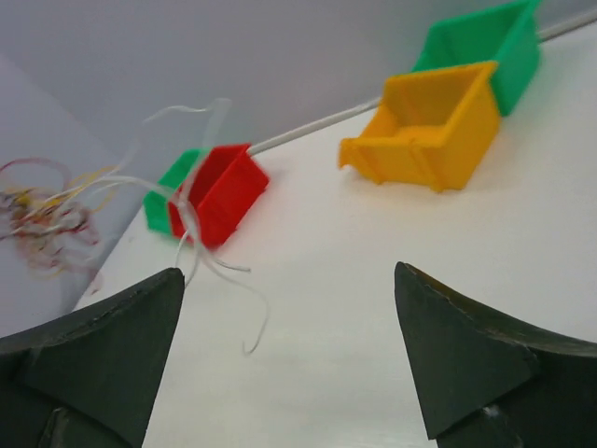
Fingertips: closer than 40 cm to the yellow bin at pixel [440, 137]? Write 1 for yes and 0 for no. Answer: 1
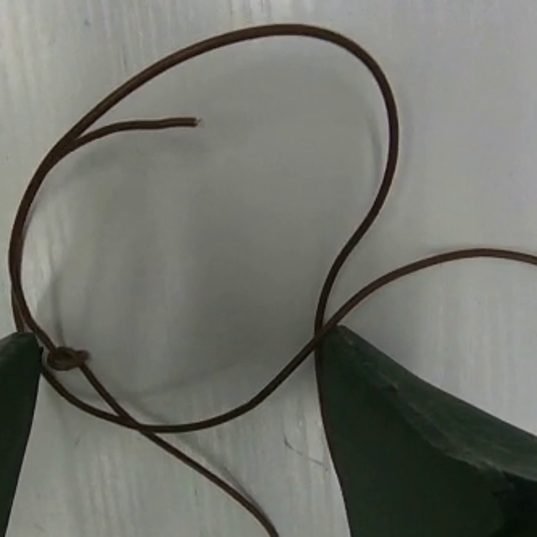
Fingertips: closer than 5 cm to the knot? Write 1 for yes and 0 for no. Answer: 1
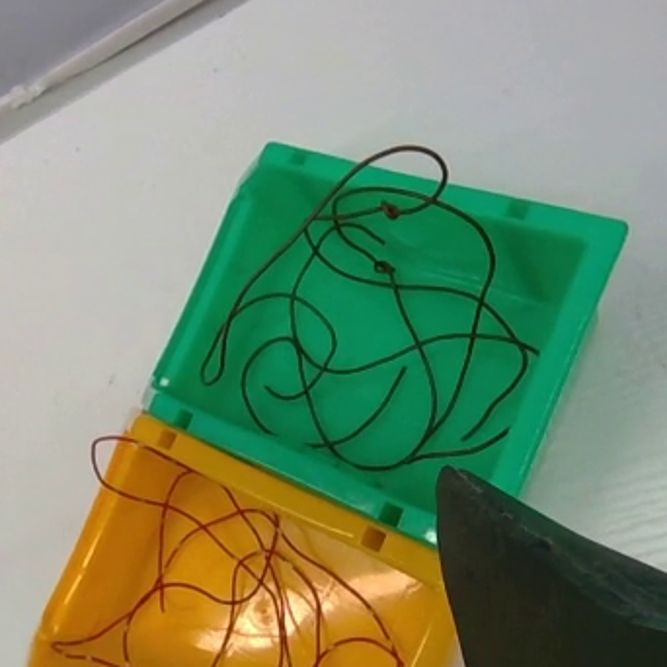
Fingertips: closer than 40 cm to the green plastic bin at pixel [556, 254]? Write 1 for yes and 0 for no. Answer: 1
